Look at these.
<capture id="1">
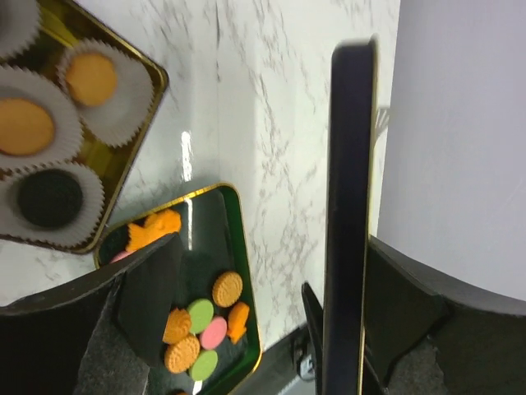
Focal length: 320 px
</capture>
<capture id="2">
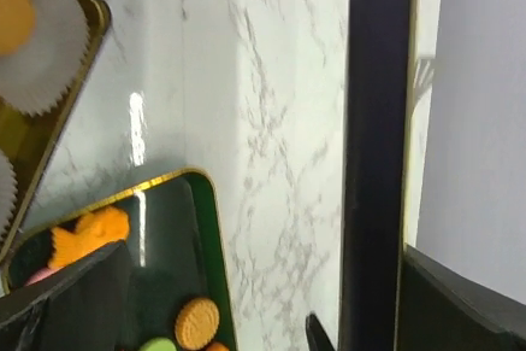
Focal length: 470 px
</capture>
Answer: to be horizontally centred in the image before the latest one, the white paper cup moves right.
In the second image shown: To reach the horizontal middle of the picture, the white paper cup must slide right.
